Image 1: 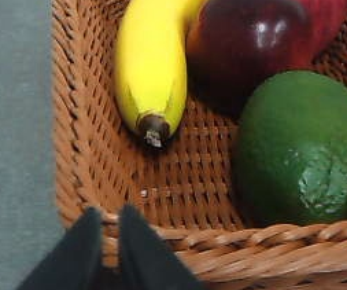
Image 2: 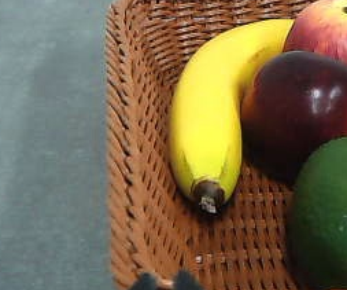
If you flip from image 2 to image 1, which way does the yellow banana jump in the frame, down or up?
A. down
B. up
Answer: B
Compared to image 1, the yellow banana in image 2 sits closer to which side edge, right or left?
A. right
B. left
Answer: A
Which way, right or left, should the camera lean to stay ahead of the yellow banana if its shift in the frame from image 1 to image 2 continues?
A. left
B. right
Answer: B
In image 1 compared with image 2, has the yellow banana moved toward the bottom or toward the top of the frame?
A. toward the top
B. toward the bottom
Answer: A
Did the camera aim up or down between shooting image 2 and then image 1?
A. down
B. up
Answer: A
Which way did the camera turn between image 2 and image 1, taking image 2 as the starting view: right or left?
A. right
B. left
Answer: A
